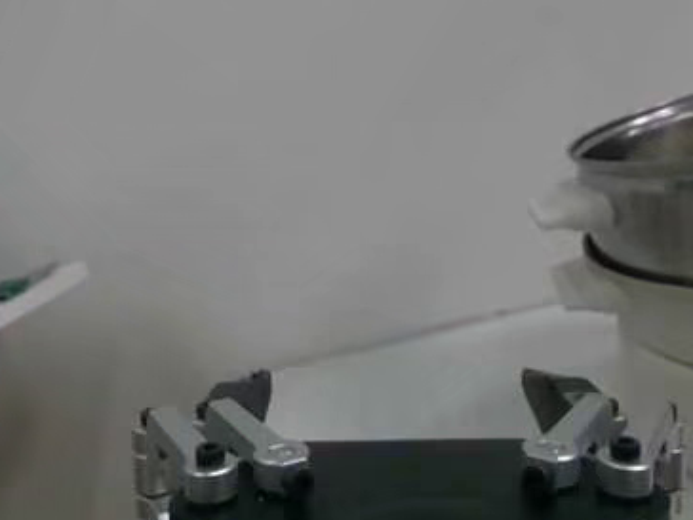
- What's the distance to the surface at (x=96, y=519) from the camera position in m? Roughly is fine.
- 0.91 metres
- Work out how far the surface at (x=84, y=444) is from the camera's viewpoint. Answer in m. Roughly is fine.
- 0.88 metres
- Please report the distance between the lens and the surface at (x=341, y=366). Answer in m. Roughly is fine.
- 0.75 metres
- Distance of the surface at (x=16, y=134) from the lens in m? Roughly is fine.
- 0.76 metres
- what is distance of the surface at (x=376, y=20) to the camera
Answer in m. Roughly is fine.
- 0.68 metres
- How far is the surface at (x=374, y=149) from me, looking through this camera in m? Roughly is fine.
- 0.72 metres
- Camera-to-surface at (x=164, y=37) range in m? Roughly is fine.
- 0.71 metres
